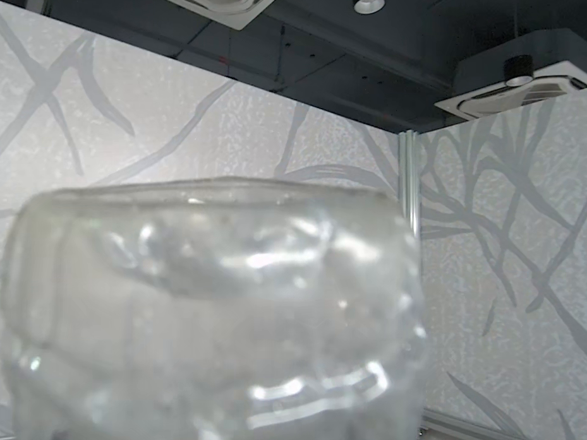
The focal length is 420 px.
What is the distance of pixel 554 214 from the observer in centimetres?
85.6

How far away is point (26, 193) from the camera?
0.527 meters

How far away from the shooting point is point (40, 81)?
1.780 ft

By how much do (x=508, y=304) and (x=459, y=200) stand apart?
21.5 cm

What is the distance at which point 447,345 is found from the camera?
959 millimetres

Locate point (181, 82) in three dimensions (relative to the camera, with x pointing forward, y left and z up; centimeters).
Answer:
(69.0, 19.1, 21.8)

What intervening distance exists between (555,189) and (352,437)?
0.917 metres

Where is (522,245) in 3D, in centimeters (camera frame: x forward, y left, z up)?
(88.6, -40.8, -4.3)

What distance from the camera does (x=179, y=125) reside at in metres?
0.686

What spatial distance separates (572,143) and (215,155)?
0.623m

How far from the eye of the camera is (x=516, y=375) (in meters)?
0.864

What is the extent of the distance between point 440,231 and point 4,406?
0.871m

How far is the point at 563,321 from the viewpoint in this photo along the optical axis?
826 mm

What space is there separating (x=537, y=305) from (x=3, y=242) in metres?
0.883

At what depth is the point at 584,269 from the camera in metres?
0.815

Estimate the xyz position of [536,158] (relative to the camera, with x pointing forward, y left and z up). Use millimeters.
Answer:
(888, -434, 109)

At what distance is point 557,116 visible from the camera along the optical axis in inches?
34.27
